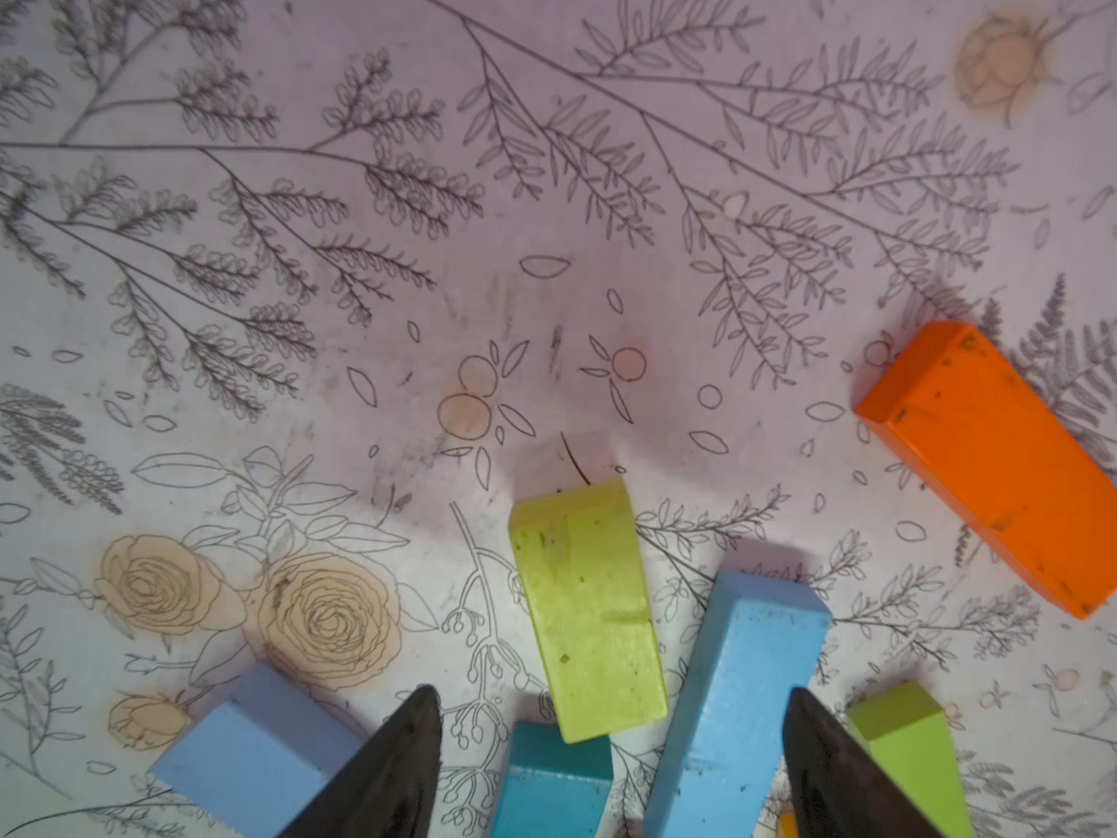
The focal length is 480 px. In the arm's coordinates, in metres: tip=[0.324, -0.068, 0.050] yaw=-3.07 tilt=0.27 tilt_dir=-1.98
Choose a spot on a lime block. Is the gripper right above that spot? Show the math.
Lime block: at (592, 614)
Spot straight below the gripper: (604, 629)
Gap right in the picture ≈ -0.003 m
Gap up in the picture ≈ 0.004 m
Picture right, in the arm's axes = (cos(yaw), sin(yaw)) = (cos(-3.07), sin(-3.07)) = (-0.997, -0.072)
Picture up, in the arm's axes = (-sin(yaw), cos(yaw)) = (0.072, -0.997)
Move = gap right × picture right + gap up × picture up = -0.003 × (-0.997, -0.072) + 0.004 × (0.072, -0.997) = (0.003, -0.004) m
New position = tip + move = (0.324, -0.068) + (0.003, -0.004) = (0.327, -0.072) m
Distance to move = √(0.003² + (-0.004)²) = 0.005 m
Lined up (within 0.02 m)? 0.005 < 0.02, so yes
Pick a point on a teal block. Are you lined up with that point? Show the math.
Teal block: at (552, 784)
Spot straight below the gripper: (604, 629)
Gap right in the picture ≈ -0.014 m
Gap up in the picture ≈ -0.044 m
Picture right, in the arm's axes = (cos(yaw), sin(yaw)) = (cos(-3.07), sin(-3.07)) = (-0.997, -0.072)
Picture up, in the arm's axes = (-sin(yaw), cos(yaw)) = (0.072, -0.997)
Move = gap right × picture right + gap up × picture up = -0.014 × (-0.997, -0.072) + (-0.044) × (0.072, -0.997) = (0.011, 0.045) m
New position = tip + move = (0.324, -0.068) + (0.011, 0.045) = (0.335, -0.023) m
Distance to move = √(0.011² + 0.045²) = 0.046 m
Lined up (within 0.02 m)? 0.046 ≥ 0.02, so no
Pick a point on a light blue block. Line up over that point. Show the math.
Light blue block: at (735, 701)
Spot straight below the gripper: (604, 629)
Gap right in the picture ≈ 0.035 m
Gap up in the picture ≈ -0.024 m
Picture right, in the arm's axes = (cos(yaw), sin(yaw)) = (cos(-3.07), sin(-3.07)) = (-0.997, -0.072)
Picture up, in the arm's axes = (-sin(yaw), cos(yaw)) = (0.072, -0.997)
Move = gap right × picture right + gap up × picture up = 0.035 × (-0.997, -0.072) + (-0.024) × (0.072, -0.997) = (-0.037, 0.021) m
New position = tip + move = (0.324, -0.068) + (-0.037, 0.021) = (0.287, -0.047) m
Distance to move = √((-0.037)² + 0.021²) = 0.043 m
Lined up before moving (within 0.02 m)? 0.043 ≥ 0.02, so no
